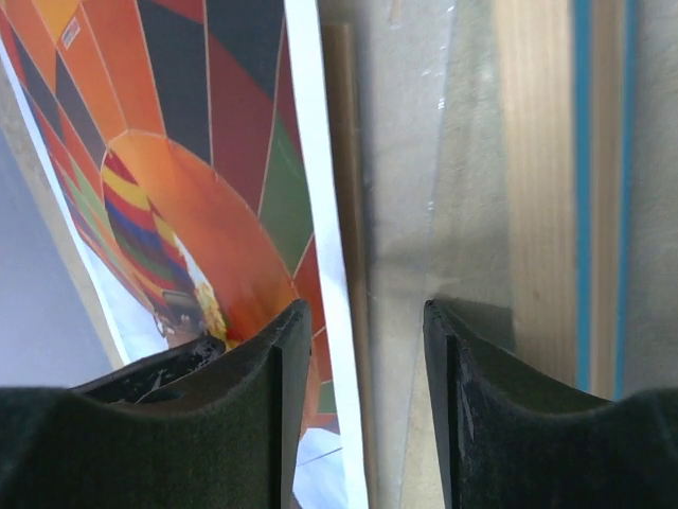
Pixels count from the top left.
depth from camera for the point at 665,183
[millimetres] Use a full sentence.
The camera's distance to the point at 665,183 comes out to 90 mm.
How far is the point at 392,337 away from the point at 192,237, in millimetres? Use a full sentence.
From the point at 392,337 to the point at 192,237 it is 122 mm.
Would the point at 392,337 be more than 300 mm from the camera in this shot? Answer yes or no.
no
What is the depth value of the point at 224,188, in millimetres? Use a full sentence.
From the lens, the point at 224,188 is about 197 mm away.
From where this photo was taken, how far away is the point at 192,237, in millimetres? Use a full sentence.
From the lens, the point at 192,237 is about 237 mm away.
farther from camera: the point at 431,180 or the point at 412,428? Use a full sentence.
Of the two, the point at 431,180 and the point at 412,428, the farther is the point at 412,428.
